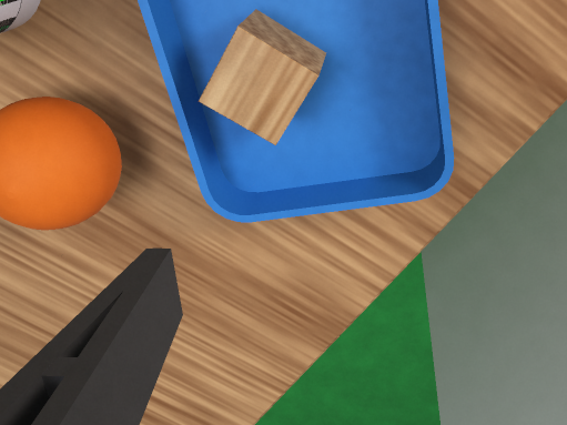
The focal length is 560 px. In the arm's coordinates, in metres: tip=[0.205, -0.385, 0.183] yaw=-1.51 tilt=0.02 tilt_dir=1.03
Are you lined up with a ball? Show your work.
Ball: at (46, 163)
Where the gripper would land: (398, 56)
Gap right in the image ≈ -0.135 m
Gap up in the image ≈ -0.030 m
Image right, in the arm's axes = (cos(yaw), sin(yaw)) = (cos(-1.51), sin(-1.51)) = (0.061, -0.998)
Image up, in the arm's axes = (-sin(yaw), cos(yaw)) = (0.998, 0.061)
Move = gap right · image right + gap up · image up = -0.135 · (0.061, -0.998) + (-0.030) · (0.998, 0.061) = (-0.038, 0.133) m
New position = tip + move = (0.205, -0.385) + (-0.038, 0.133) = (0.167, -0.252) m
Distance to move = √((-0.038)² + 0.133²) = 0.138 m
Lined up (within 0.02 m)? 0.138 ≥ 0.02, so no
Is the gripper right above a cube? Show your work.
Cube: at (263, 77)
Where the gripper would land: (398, 56)
Gap right in the image ≈ -0.052 m
Gap up in the image ≈ 0.001 m
Image right, in the arm's axes = (cos(yaw), sin(yaw)) = (cos(-1.51), sin(-1.51)) = (0.061, -0.998)
Image up, in the arm's axes = (-sin(yaw), cos(yaw)) = (0.998, 0.061)
Move = gap right · image right + gap up · image up = -0.052 · (0.061, -0.998) + 0.001 · (0.998, 0.061) = (-0.002, 0.052) m
New position = tip + move = (0.205, -0.385) + (-0.002, 0.052) = (0.203, -0.333) m
Distance to move = √((-0.002)² + 0.052²) = 0.052 m
Lined up (within 0.02 m)? 0.052 ≥ 0.02, so no
